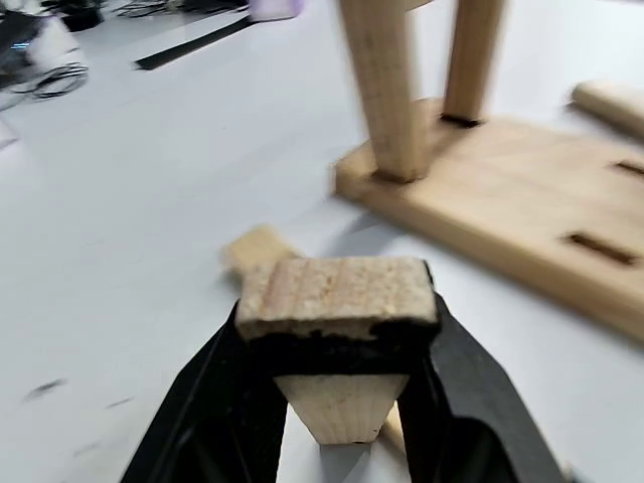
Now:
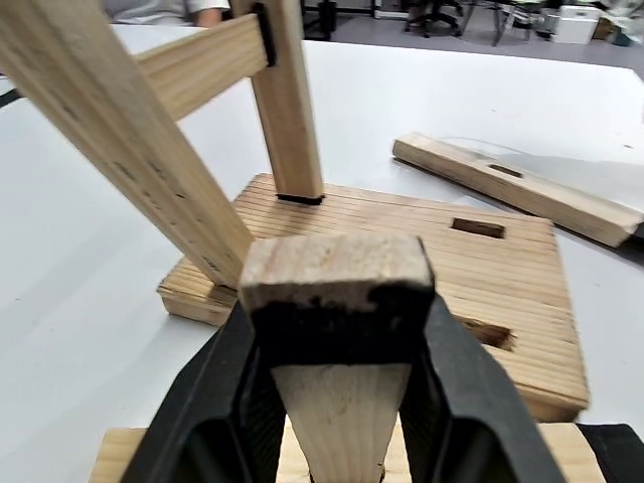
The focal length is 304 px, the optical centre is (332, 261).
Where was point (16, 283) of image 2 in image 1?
[237, 156]
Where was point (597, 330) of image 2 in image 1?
out of view
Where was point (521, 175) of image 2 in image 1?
out of view
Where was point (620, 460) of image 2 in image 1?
on the gripper
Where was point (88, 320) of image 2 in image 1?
[280, 185]
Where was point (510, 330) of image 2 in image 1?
[639, 257]
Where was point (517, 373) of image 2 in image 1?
[633, 286]
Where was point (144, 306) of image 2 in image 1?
[316, 185]
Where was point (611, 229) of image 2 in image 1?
out of view
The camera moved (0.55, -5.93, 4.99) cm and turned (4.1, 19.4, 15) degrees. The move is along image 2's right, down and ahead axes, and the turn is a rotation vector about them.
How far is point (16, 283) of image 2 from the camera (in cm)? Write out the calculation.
Match in image 1: (237, 156)
Lens distortion: small
Without the rotation = (237, 156) rotated by (-4.1, -19.4, -15) degrees = (82, 209)
Shift in y = 209 - 283 = -74 px
Pixels from centre = 209 - 261 = -52 px
Depth = (focal length · move down - pixels from centre · move ahead) / shift = (304 · (-5.93) - (-52) · 4.99) / (-74) = (-1802.72 - (-259.48)) / (-74) = -1543.24 / (-74) = 20.9 cm
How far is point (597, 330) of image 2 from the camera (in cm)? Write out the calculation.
Match in image 1: out of view, so can't triangulate
Depth ≈ 18.1 cm
